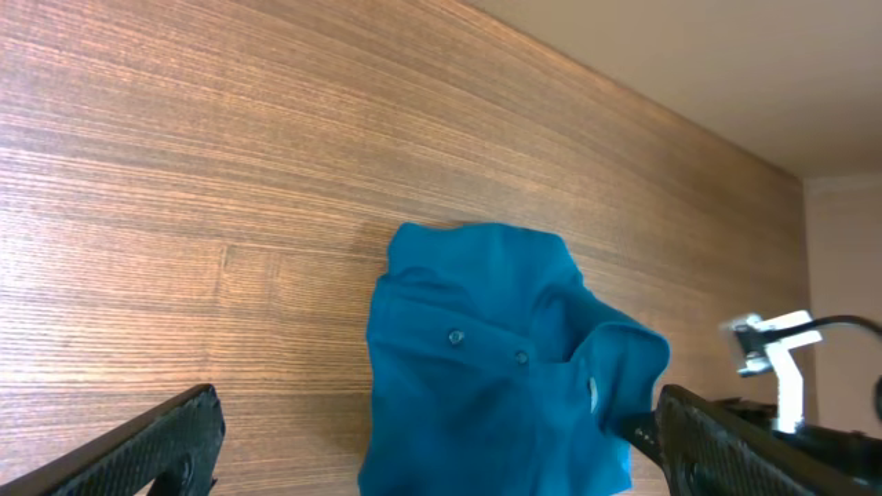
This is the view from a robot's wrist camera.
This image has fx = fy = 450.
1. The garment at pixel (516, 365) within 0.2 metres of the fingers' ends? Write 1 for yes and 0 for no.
0
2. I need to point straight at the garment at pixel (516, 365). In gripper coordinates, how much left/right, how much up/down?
0.062 metres to the right, 0.181 metres down
